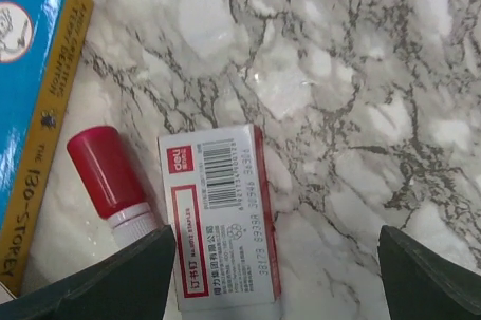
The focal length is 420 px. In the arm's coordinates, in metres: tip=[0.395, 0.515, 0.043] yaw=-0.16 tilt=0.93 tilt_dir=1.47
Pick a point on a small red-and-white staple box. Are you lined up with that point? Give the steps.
Small red-and-white staple box: at (219, 227)
Where the gripper would land if lowered vertically: (280, 233)
Error right in the image ≈ -0.022 m
Error up in the image ≈ 0.003 m
Image right, in the arm's axes = (cos(yaw), sin(yaw)) = (cos(-0.16), sin(-0.16)) = (0.987, -0.159)
Image up, in the arm's axes = (-sin(yaw), cos(yaw)) = (0.159, 0.987)
Move = error right × image right + error up × image up = -0.022 × (0.987, -0.159) + 0.003 × (0.159, 0.987) = (-0.021, 0.006) m
New position = tip + move = (0.395, 0.515) + (-0.021, 0.006) = (0.374, 0.521) m
Distance to move = √((-0.021)² + 0.006²) = 0.022 m
Lined up (within 0.02 m)? 0.022 ≥ 0.02, so no
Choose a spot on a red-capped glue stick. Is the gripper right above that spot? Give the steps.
Red-capped glue stick: at (108, 174)
Where the gripper would land if lowered vertically: (280, 233)
Error right in the image ≈ -0.065 m
Error up in the image ≈ 0.024 m
Image right, in the arm's axes = (cos(yaw), sin(yaw)) = (cos(-0.16), sin(-0.16)) = (0.987, -0.159)
Image up, in the arm's axes = (-sin(yaw), cos(yaw)) = (0.159, 0.987)
Move = error right × image right + error up × image up = -0.065 × (0.987, -0.159) + 0.024 × (0.159, 0.987) = (-0.060, 0.034) m
New position = tip + move = (0.395, 0.515) + (-0.060, 0.034) = (0.335, 0.549) m
Distance to move = √((-0.060)² + 0.034²) = 0.069 m
Lined up (within 0.02 m)? 0.069 ≥ 0.02, so no
